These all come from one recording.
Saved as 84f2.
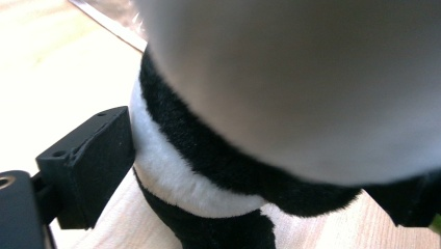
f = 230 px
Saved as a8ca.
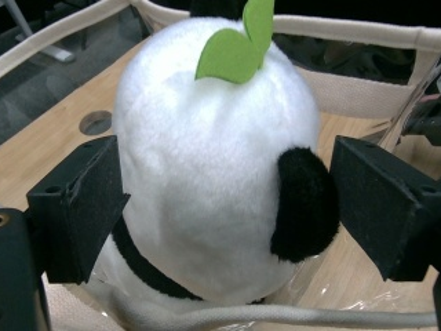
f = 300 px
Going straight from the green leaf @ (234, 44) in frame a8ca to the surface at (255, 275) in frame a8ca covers 7.9 centimetres.
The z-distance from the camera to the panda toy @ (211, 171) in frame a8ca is 10.0 centimetres.
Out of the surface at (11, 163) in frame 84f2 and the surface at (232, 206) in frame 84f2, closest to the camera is the surface at (232, 206) in frame 84f2.
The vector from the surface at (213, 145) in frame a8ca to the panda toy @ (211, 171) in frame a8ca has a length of 0.9 centimetres.
